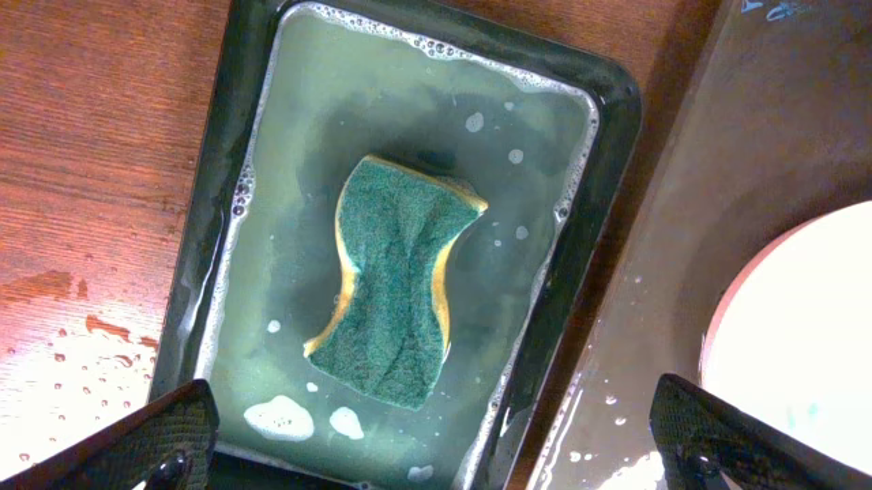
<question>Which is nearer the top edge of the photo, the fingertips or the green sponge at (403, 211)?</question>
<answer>The green sponge at (403, 211) is closer to the top edge than the fingertips.</answer>
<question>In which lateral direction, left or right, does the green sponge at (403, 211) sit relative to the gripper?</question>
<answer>My answer: left.</answer>
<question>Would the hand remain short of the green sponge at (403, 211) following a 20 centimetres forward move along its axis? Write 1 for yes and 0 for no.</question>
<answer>0</answer>
